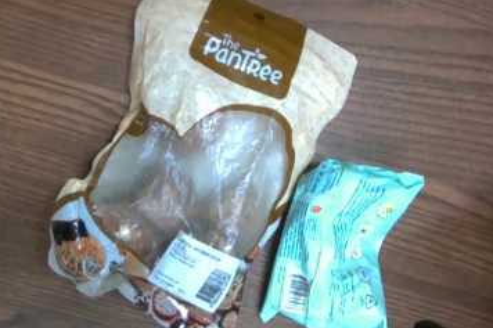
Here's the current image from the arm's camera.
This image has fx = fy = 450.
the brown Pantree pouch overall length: 8 in.
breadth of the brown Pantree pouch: 5 in.
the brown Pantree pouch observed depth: 11 in.
